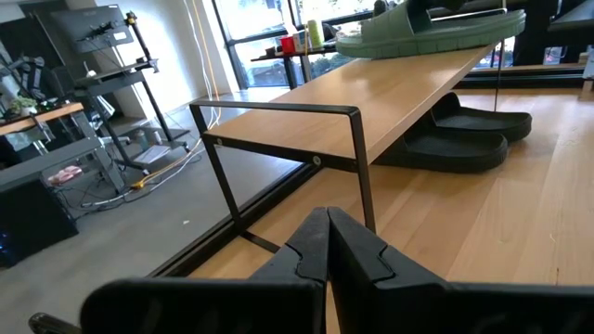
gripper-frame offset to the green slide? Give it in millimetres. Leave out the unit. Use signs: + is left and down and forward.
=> (-141, -93, +406)
